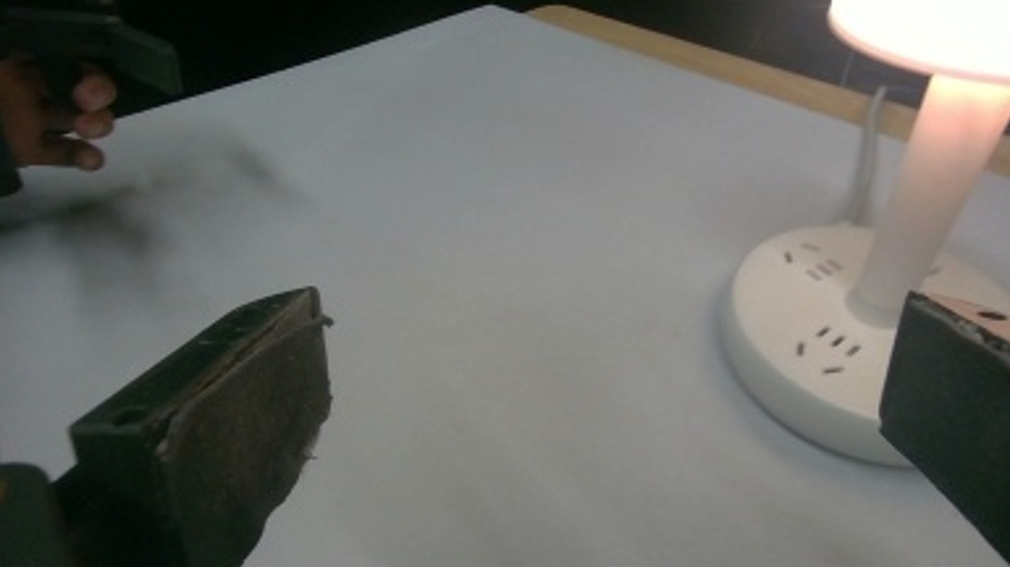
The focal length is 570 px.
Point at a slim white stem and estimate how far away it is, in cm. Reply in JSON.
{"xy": [964, 114], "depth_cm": 16.6}
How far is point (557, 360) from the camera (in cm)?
25.9
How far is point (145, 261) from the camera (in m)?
0.33
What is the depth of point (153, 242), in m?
0.34
